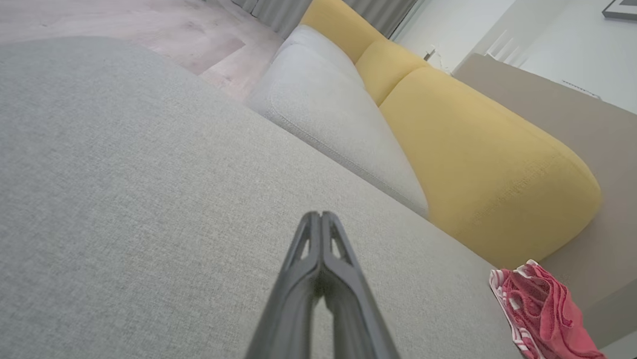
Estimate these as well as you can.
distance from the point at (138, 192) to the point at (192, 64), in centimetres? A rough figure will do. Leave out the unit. 138
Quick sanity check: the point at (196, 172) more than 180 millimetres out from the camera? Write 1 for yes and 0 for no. 1
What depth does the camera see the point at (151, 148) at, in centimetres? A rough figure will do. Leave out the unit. 27
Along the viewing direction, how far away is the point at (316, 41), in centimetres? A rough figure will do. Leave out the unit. 201
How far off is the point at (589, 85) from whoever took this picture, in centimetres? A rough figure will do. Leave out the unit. 133
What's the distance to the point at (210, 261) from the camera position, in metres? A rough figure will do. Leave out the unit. 0.22
